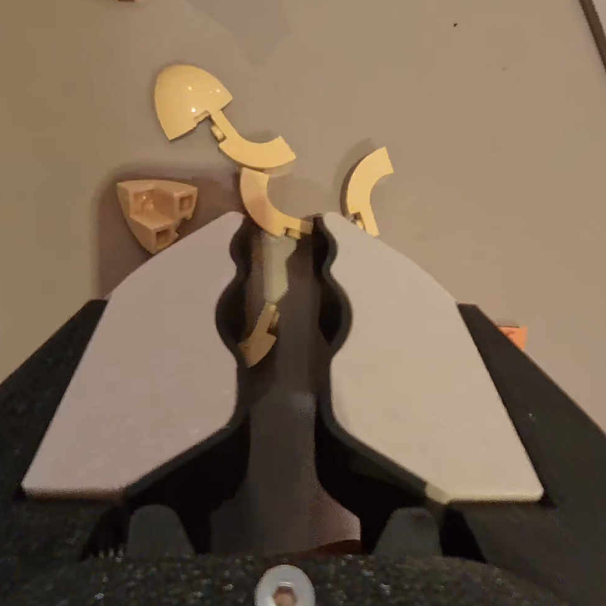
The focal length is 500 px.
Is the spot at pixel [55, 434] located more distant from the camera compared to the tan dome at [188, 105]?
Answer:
no
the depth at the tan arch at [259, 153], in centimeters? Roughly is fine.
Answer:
The estimated depth of the tan arch at [259, 153] from the camera is 14 cm.
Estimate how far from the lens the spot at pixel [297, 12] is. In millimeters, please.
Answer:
The z-distance from the camera to the spot at pixel [297, 12] is 146 mm.
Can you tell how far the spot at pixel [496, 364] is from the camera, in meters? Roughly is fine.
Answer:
The estimated depth of the spot at pixel [496, 364] from the camera is 0.09 m.
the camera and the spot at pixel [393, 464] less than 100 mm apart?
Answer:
yes
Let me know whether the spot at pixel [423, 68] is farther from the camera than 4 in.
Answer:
yes
